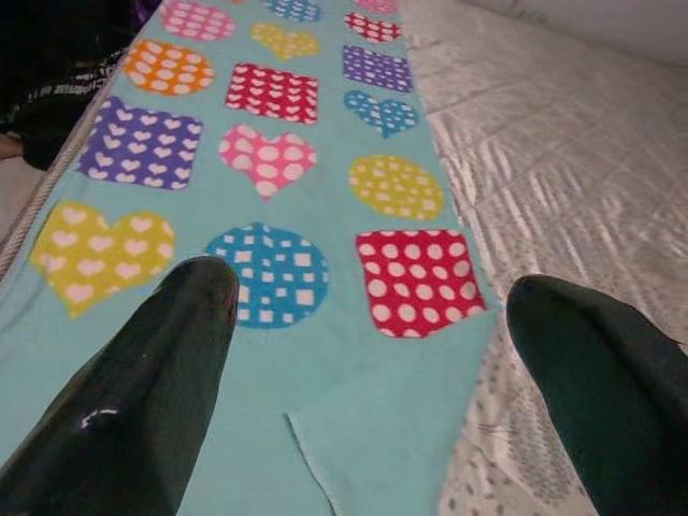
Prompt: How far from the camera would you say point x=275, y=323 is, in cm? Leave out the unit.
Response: 39.7

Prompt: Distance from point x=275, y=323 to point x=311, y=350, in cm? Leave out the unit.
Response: 4.2

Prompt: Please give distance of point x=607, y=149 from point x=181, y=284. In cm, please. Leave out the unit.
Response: 96.6

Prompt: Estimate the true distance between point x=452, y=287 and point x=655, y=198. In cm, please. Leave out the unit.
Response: 53.4

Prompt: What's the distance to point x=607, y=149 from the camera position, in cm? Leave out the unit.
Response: 85.4

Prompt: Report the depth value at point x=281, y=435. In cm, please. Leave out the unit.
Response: 33.0

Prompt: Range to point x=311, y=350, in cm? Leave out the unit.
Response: 38.7

